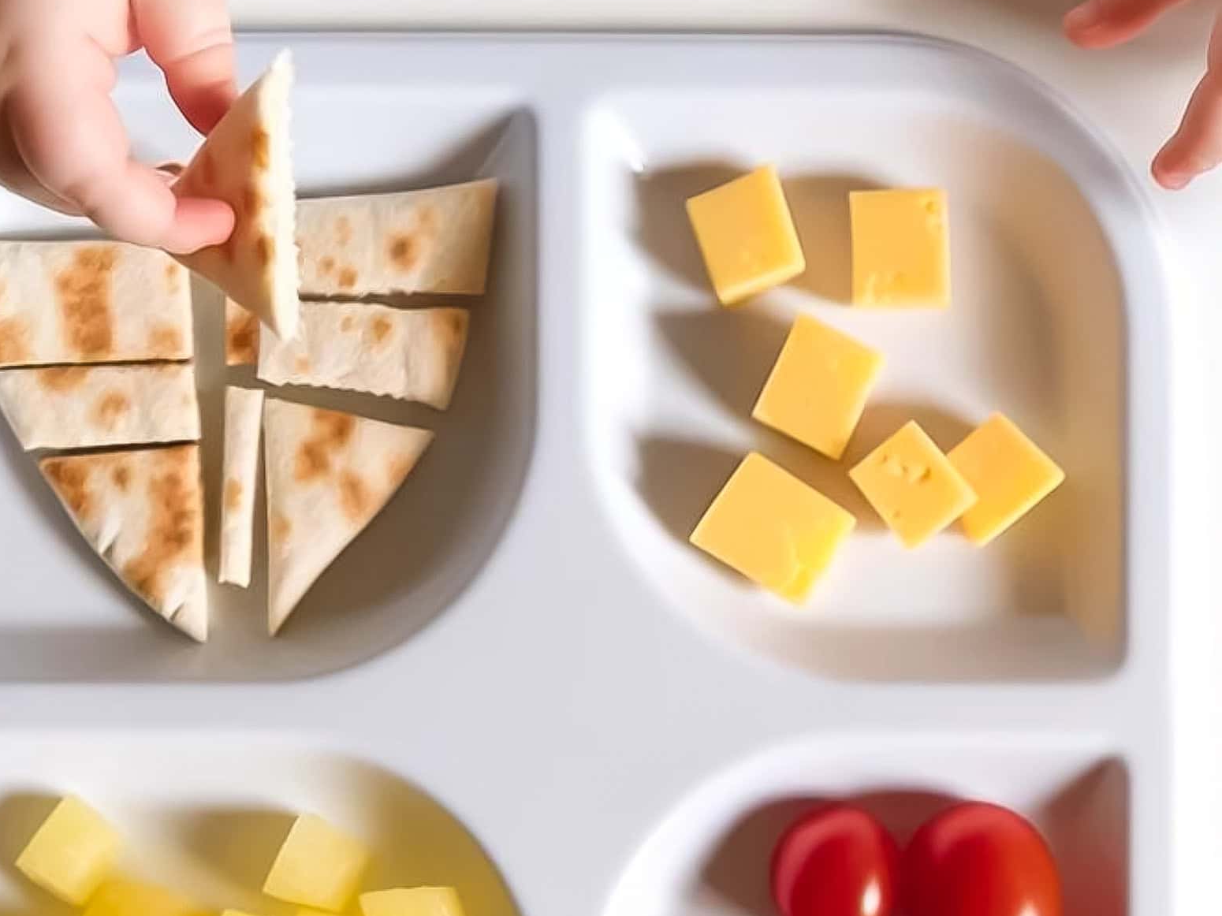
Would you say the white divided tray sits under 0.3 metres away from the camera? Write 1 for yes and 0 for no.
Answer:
0
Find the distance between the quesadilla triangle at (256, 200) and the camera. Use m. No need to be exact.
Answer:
0.36
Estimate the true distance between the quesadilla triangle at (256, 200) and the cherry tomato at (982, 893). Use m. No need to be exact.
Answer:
0.16
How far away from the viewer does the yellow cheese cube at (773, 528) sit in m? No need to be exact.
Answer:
0.42
